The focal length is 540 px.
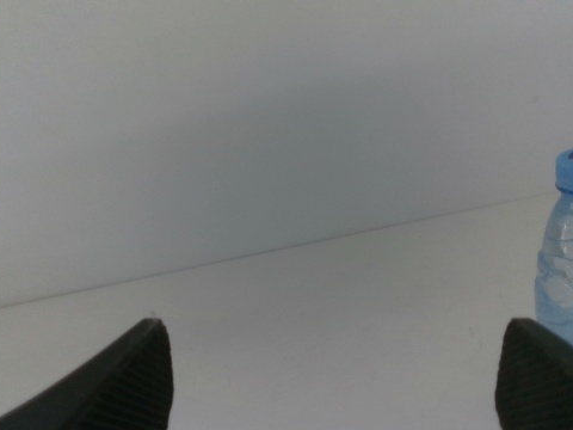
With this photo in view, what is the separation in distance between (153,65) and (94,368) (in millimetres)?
524

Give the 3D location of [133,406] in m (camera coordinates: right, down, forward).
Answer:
(-0.027, 0.034, 0.097)

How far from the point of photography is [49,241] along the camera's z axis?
2.193ft

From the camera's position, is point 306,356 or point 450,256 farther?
point 450,256

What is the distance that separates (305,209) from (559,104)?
29.1 cm

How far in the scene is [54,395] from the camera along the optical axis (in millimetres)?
84

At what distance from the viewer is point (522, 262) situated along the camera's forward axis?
48.9 centimetres

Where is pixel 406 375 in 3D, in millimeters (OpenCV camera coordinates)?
(87, 116, 388)

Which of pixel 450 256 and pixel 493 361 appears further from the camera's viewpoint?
pixel 450 256

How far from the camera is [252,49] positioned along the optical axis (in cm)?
55.7

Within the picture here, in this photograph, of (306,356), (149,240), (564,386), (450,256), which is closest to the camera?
(564,386)

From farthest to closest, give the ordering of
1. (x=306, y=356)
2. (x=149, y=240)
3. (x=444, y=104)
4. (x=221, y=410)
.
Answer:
(x=149, y=240) → (x=444, y=104) → (x=306, y=356) → (x=221, y=410)

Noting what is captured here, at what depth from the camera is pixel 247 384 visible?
0.427m

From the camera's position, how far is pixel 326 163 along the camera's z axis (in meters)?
0.600

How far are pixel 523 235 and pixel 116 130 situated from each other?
44.4cm

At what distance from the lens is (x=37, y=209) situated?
652mm

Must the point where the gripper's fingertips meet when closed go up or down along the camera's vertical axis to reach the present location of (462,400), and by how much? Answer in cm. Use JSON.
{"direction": "down", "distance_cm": 8.9}

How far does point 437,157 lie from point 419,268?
137mm

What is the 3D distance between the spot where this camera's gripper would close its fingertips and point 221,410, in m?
0.314

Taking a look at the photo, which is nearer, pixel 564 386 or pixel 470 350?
pixel 564 386

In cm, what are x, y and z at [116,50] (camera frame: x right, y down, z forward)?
(-17.7, -17.1, 56.9)

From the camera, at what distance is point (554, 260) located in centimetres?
28.4

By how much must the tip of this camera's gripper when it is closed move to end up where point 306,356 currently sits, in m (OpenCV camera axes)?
(0.006, 0.083, 0.323)

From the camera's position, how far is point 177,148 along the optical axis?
0.607 metres

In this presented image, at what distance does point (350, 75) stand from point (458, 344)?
0.968 ft

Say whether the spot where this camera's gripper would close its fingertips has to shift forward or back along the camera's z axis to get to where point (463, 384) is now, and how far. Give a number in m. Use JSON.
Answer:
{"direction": "forward", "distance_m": 0.247}

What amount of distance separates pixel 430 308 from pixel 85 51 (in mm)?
431
